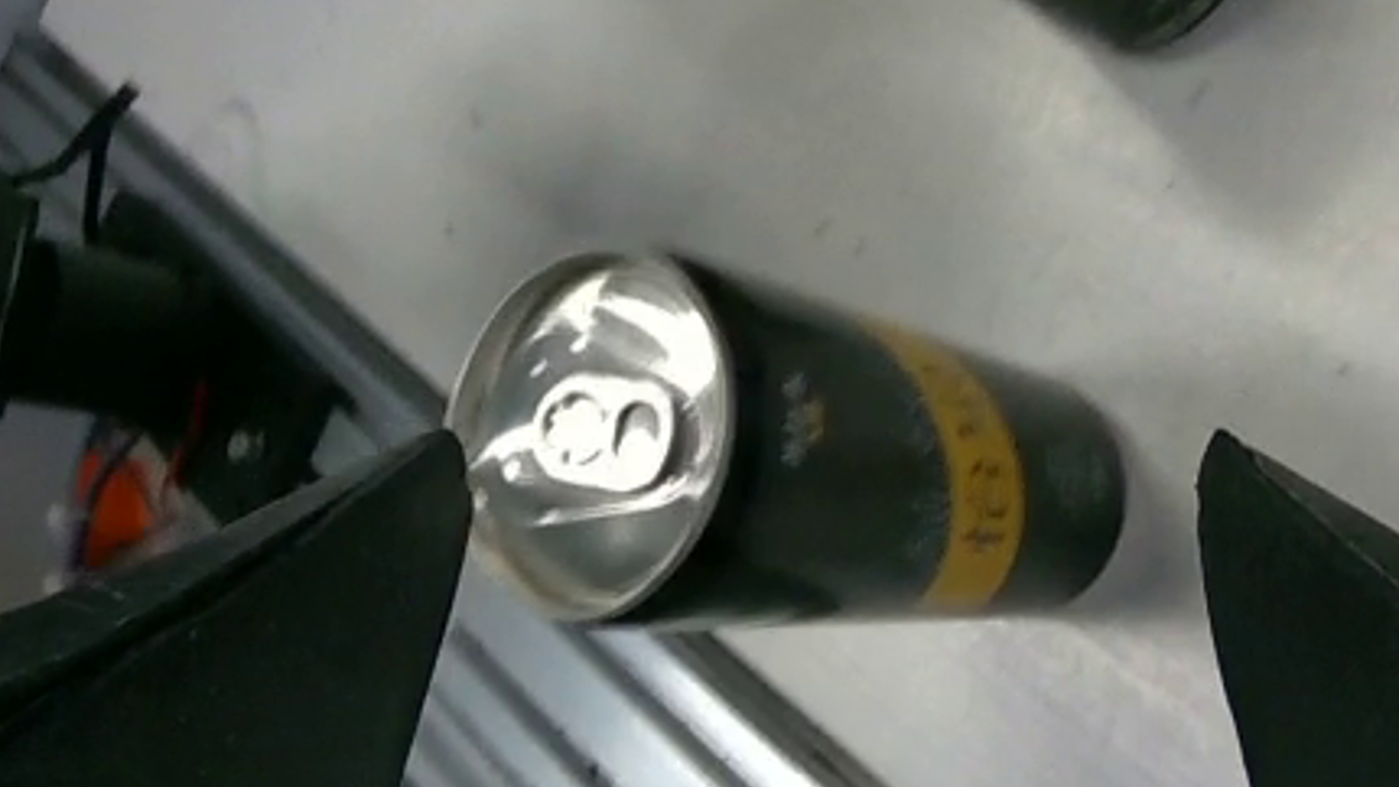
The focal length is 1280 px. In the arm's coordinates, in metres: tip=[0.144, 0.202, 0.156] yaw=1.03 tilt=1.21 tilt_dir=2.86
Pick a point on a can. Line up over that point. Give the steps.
Can: at (704, 447)
Spot straight below the gripper: (1259, 548)
Gap right in the image ≈ -0.025 m
Gap up in the image ≈ 0.005 m
Image right, in the arm's axes = (cos(yaw), sin(yaw)) = (cos(1.03), sin(1.03)) = (0.515, 0.857)
Image up, in the arm's axes = (-sin(yaw), cos(yaw)) = (-0.857, 0.515)
Move = gap right * image right + gap up * image up = -0.025 * (0.515, 0.857) + 0.005 * (-0.857, 0.515) = (-0.017, -0.019) m
Goal = tip + move = (0.144, 0.202) + (-0.017, -0.019) = (0.127, 0.183) m
Distance to move = sqrt((-0.017)^2 + (-0.019)^2) = 0.025 m
Lined up before moving (within 0.02 m)? 0.025 >= 0.02, so no
